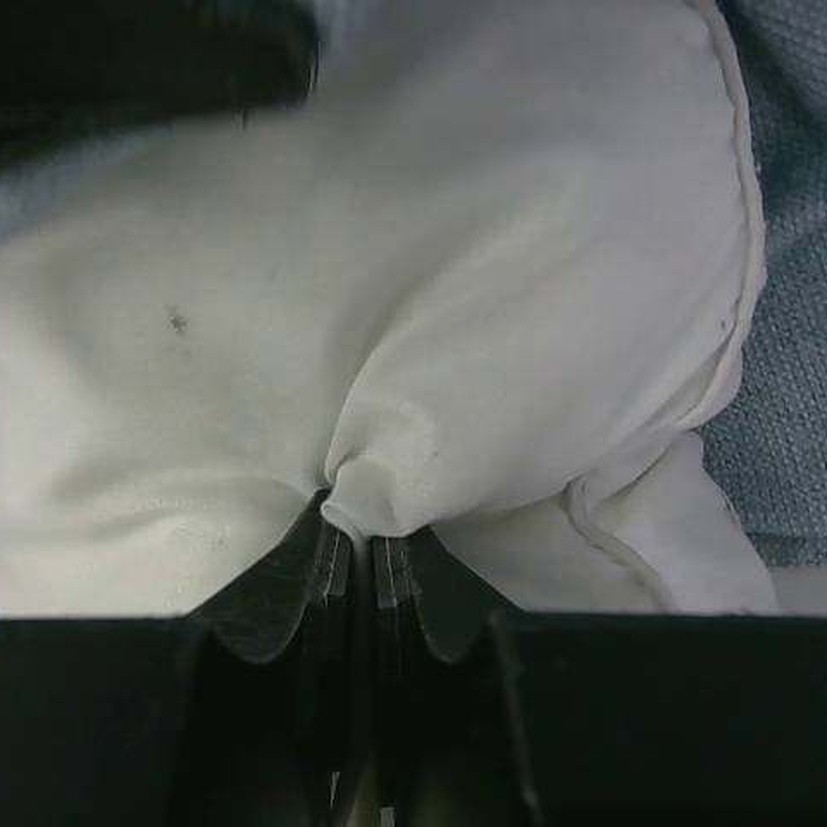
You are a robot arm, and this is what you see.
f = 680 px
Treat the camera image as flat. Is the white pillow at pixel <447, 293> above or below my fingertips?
above
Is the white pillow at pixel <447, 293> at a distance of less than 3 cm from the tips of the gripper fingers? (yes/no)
no
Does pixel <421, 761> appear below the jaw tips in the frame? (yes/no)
yes
